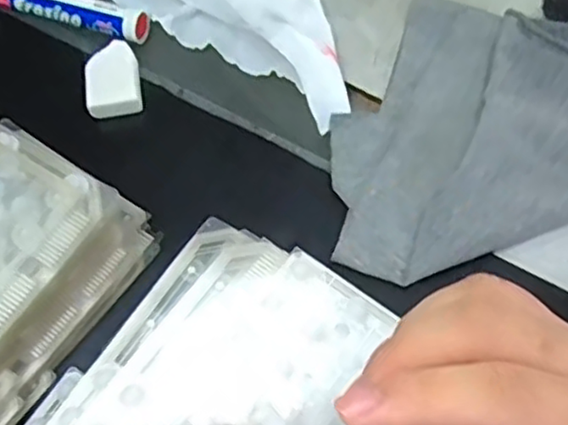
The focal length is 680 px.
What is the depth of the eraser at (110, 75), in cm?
34.4
